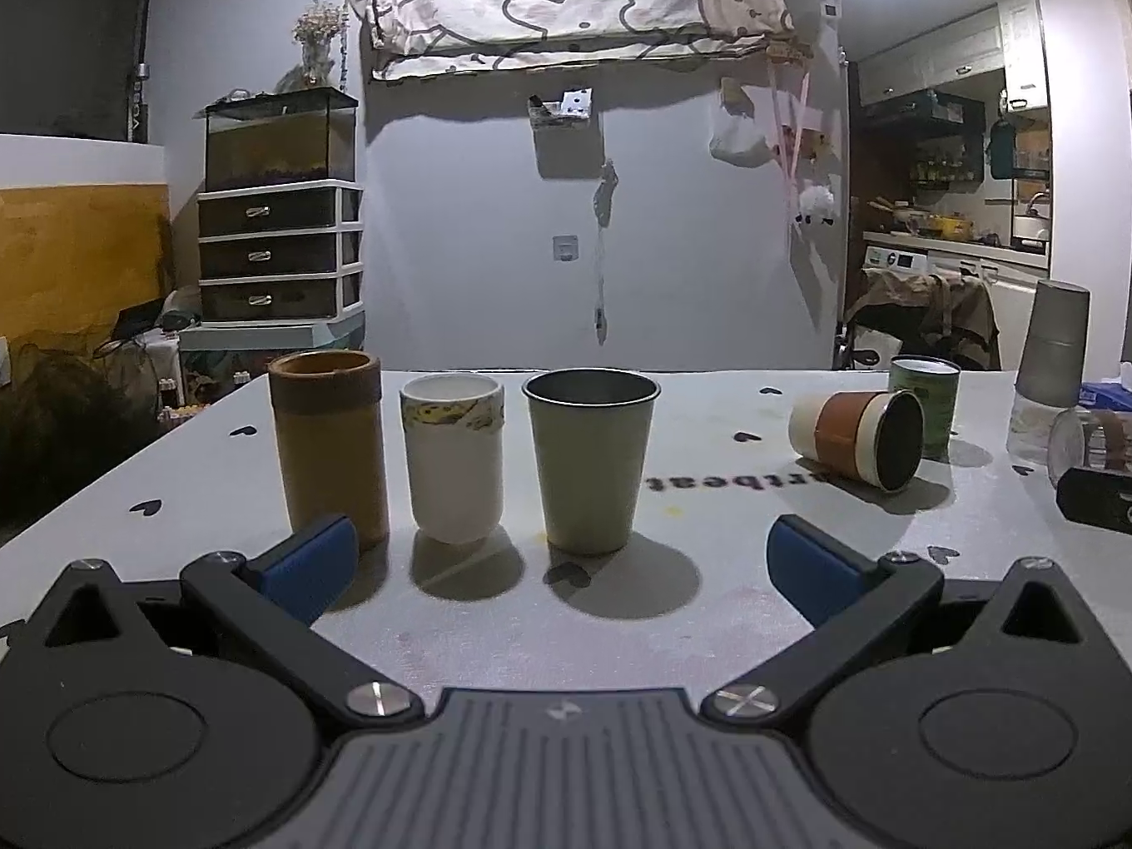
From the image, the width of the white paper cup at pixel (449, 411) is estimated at 6 cm.
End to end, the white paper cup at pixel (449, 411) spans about 11 cm.
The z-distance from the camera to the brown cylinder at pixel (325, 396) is 34 cm.
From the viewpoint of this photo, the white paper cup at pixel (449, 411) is 35 cm away.
